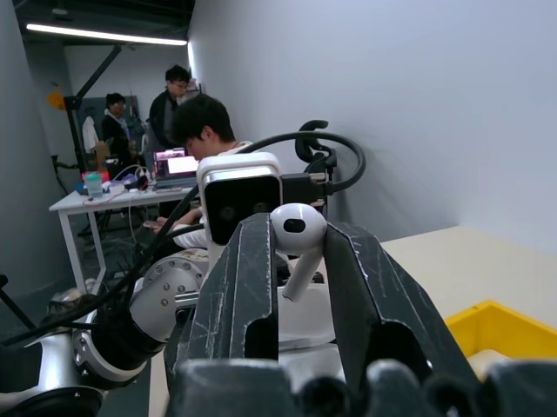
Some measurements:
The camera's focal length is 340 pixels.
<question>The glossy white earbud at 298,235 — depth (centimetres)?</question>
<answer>Approx. 9.8 centimetres.</answer>
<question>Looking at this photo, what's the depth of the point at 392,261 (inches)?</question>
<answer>Approx. 2.9 inches.</answer>
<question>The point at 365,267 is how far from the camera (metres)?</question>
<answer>Approx. 0.070 metres.</answer>
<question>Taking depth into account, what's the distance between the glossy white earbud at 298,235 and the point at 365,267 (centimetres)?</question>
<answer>Approx. 3.1 centimetres.</answer>
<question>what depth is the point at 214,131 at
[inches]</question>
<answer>Approx. 48.0 inches.</answer>
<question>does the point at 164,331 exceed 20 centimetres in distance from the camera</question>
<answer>Yes.</answer>
